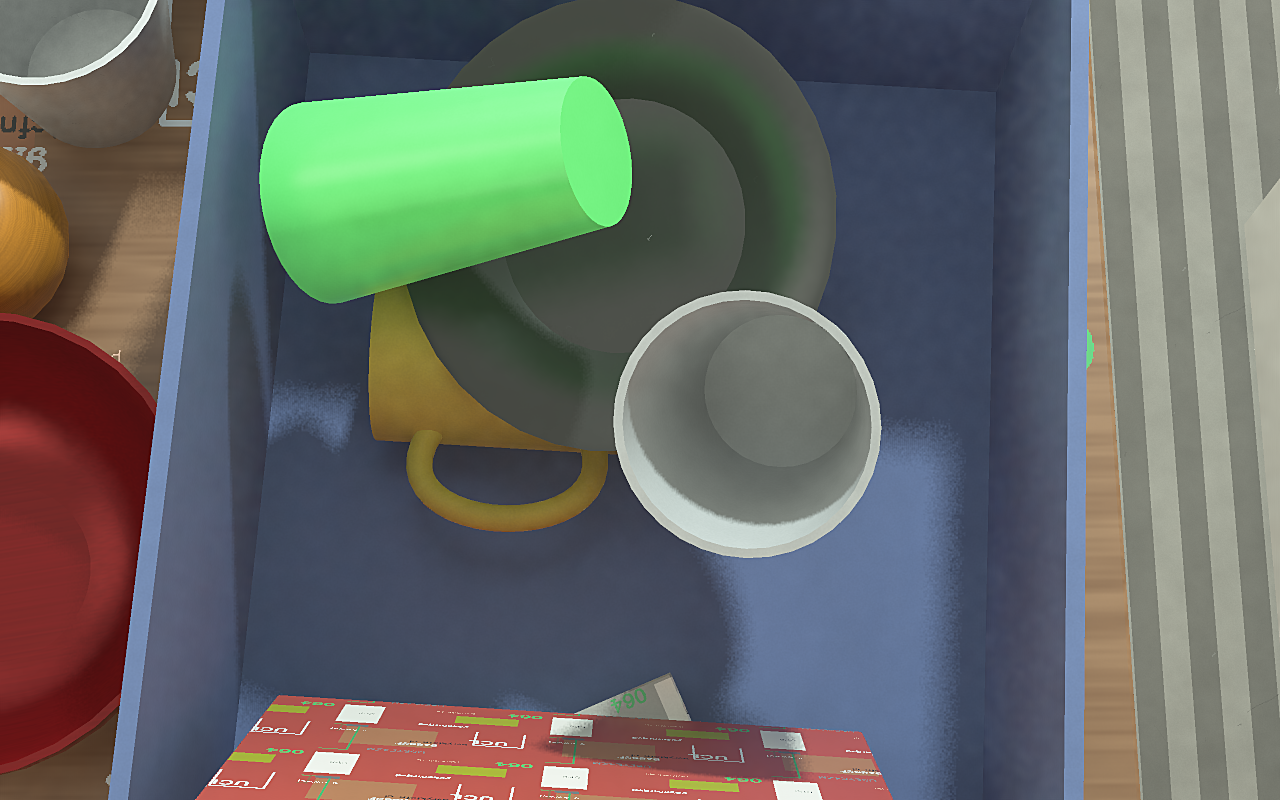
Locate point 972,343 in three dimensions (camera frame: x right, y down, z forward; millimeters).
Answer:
(135, -23, 900)

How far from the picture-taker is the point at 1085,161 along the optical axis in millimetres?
743

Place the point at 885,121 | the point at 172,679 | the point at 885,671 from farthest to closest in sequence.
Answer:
the point at 885,121 → the point at 885,671 → the point at 172,679

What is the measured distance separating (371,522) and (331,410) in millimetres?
49

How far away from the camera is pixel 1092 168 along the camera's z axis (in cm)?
92.4

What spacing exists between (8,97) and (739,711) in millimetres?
369

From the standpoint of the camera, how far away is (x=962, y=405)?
89.3cm

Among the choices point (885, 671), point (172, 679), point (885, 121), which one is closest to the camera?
point (172, 679)

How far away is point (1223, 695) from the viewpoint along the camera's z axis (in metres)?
1.681

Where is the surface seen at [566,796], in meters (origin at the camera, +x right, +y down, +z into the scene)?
(-0.023, 0.125, 0.703)

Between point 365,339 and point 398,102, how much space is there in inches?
6.25

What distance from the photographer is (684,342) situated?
0.737m

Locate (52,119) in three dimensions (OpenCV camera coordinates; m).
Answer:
(-0.233, -0.111, 0.880)

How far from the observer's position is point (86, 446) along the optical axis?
0.875 metres

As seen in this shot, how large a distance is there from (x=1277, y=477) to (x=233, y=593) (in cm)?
107.1

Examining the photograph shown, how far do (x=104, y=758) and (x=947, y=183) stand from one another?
408 mm

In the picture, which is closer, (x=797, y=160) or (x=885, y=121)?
(x=797, y=160)

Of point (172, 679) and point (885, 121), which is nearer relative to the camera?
point (172, 679)

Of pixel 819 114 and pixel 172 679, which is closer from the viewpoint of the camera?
pixel 172 679

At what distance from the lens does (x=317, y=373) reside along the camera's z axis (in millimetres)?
896

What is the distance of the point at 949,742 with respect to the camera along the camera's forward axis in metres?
0.857

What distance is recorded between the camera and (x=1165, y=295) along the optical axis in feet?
5.795

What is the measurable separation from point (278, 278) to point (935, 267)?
26.6 centimetres
